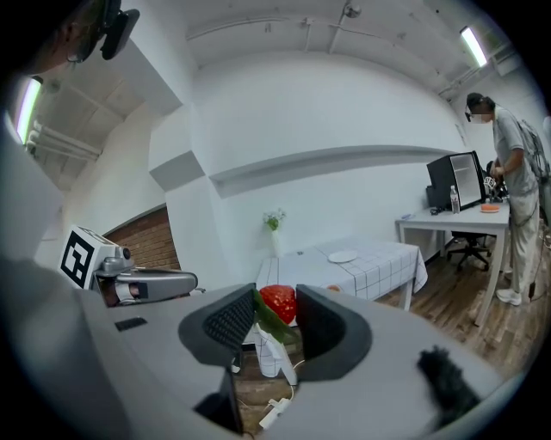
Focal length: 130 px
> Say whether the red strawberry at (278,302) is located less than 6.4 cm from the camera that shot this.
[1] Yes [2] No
[2]
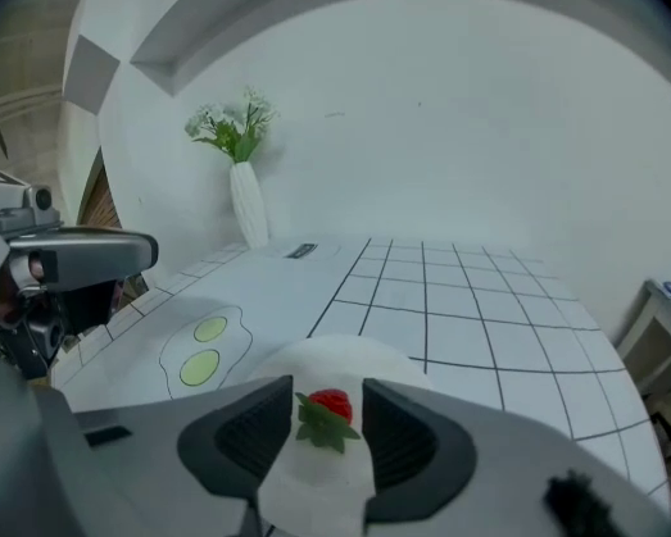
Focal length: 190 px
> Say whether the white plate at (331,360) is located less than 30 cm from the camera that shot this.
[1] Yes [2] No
[1]
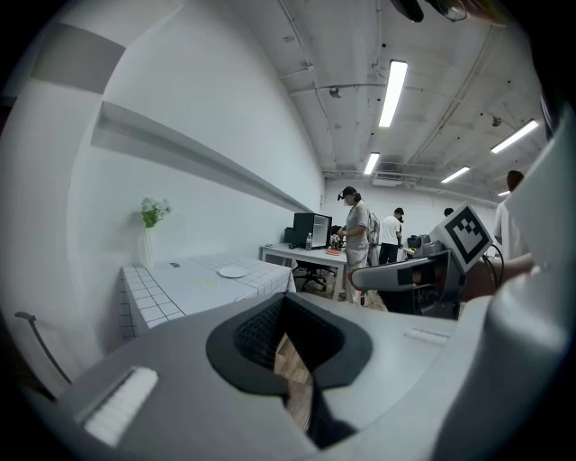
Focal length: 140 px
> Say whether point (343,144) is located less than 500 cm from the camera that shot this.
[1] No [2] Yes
[2]
